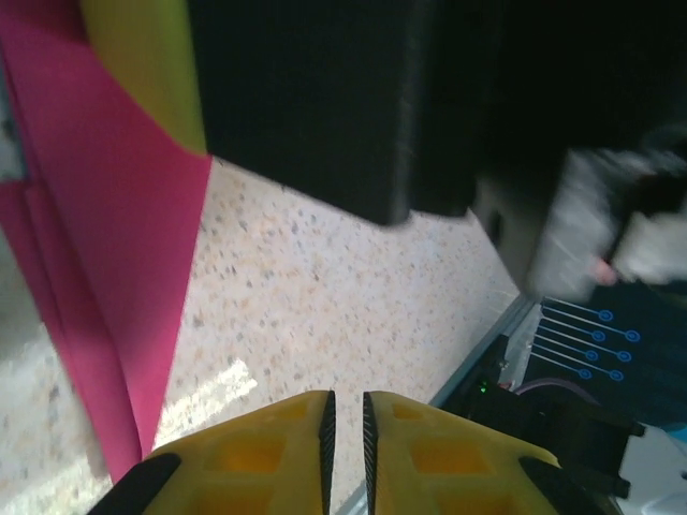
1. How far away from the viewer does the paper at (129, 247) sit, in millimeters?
~102 mm
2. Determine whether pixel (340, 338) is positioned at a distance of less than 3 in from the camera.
no
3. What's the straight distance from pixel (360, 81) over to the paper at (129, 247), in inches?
~3.0 in
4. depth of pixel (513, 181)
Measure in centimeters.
~6.6 cm
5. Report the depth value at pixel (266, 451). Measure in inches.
~2.7 in
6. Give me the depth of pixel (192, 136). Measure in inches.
~2.5 in
